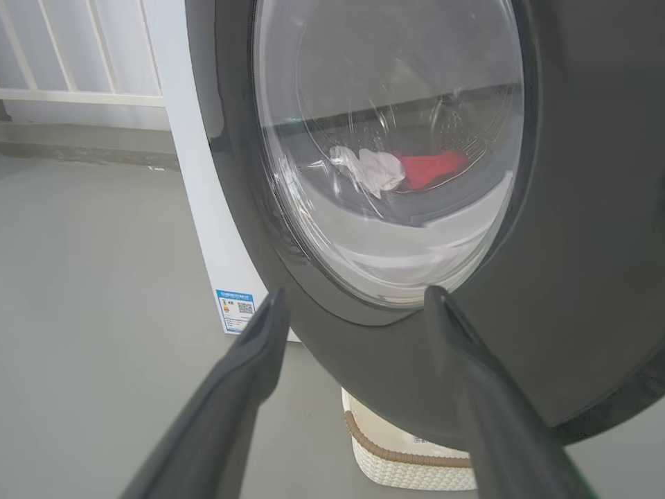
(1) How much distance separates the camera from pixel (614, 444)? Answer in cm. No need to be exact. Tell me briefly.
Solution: Looking through the camera, pixel (614, 444) is about 52 centimetres away.
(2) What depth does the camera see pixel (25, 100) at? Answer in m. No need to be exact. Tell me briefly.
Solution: The camera sees pixel (25, 100) at a depth of 1.43 metres.
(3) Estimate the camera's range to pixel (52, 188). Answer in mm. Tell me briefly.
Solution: The camera sees pixel (52, 188) at a depth of 1289 millimetres.
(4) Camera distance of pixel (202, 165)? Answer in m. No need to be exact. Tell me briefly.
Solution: The depth of pixel (202, 165) is 0.49 metres.
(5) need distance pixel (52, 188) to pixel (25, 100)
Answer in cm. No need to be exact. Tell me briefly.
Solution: Straight-line distance, pixel (52, 188) to pixel (25, 100): 47 centimetres.
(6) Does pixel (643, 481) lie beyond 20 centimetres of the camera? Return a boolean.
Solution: true
